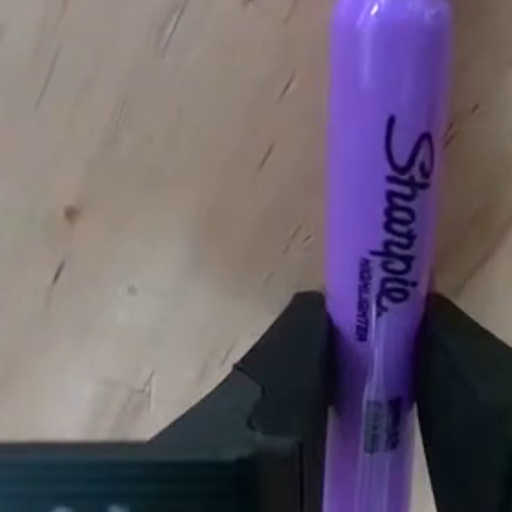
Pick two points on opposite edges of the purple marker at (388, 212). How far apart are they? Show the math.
True size ≈ 1.4 cm
Endpoints: (327, 211), (436, 213)
Size in the image = √((436 − 327)² + (213 − 211)²) = 109 px
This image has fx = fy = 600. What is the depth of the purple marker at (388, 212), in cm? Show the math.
Depth = focal length × true size / size in the image = 600 × 1.4 / 109 = 7.7 cm
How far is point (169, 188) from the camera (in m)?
0.078
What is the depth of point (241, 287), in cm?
8.5
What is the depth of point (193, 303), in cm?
8.6
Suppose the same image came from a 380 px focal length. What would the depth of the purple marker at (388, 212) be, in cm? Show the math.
Depth = focal length × true size / size in the image = 380 × 1.4 / 109 = 4.9 cm
